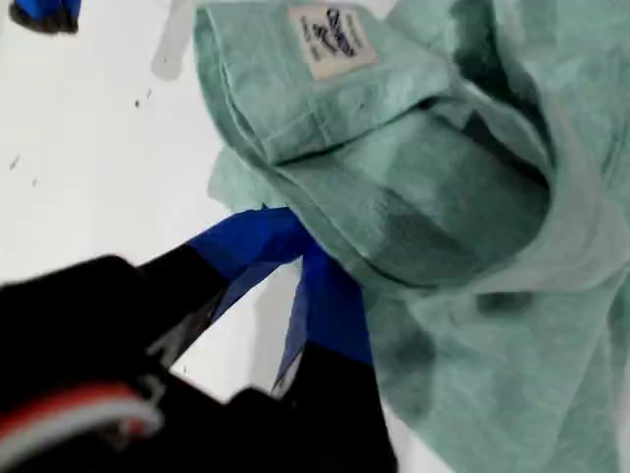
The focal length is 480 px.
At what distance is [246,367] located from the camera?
0.763 ft

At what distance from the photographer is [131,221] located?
25.7 centimetres

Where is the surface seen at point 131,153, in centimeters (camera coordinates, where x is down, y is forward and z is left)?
(-4.5, 26.0, 9.7)

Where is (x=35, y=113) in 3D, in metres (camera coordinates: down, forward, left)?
(-0.070, 0.276, 0.156)

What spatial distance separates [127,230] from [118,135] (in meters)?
0.052

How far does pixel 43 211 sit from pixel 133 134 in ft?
0.221

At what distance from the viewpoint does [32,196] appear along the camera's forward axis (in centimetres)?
27.3

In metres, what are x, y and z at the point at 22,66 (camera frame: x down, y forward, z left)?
(-0.100, 0.286, 0.170)

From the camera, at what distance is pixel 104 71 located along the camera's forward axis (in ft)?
0.867

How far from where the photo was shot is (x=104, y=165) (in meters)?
0.263

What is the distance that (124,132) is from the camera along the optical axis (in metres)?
0.262

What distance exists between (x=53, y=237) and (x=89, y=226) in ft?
0.075

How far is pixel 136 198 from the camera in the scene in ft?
0.844

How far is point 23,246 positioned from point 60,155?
56mm

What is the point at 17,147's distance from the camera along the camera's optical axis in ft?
0.914

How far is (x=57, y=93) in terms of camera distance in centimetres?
27.3
